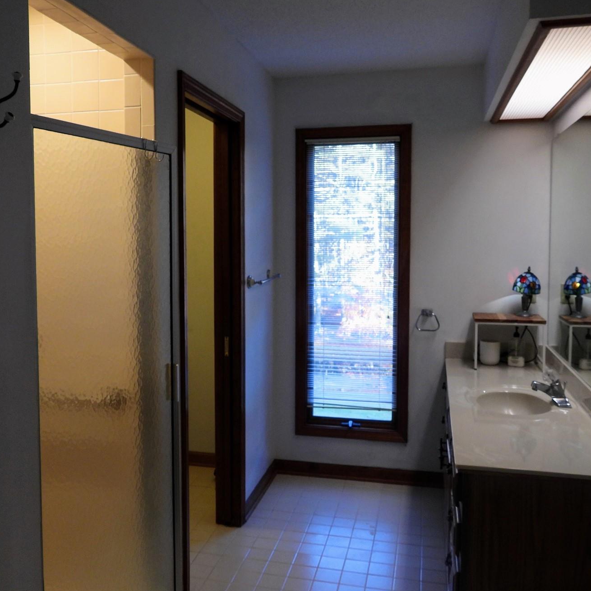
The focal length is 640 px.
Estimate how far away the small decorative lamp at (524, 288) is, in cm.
345.6
